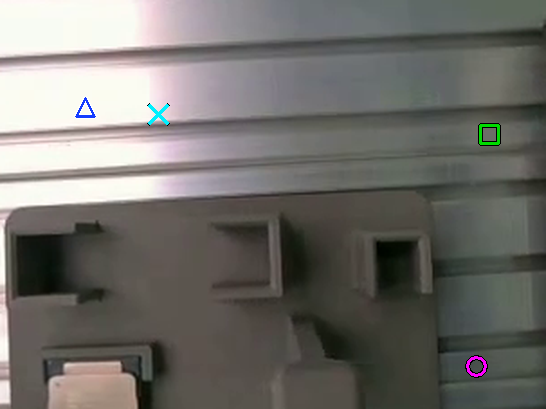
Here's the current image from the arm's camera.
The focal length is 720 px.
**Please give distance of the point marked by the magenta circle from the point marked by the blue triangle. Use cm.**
Approximately 24.5 cm

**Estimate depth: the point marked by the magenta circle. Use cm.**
Approximately 37.1 cm

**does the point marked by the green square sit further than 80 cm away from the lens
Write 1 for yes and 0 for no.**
0

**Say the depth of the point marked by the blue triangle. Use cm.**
Approximately 37.6 cm

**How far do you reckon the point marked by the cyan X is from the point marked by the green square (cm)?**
Approximately 17.5 cm

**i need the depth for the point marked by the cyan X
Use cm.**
Approximately 37.6 cm

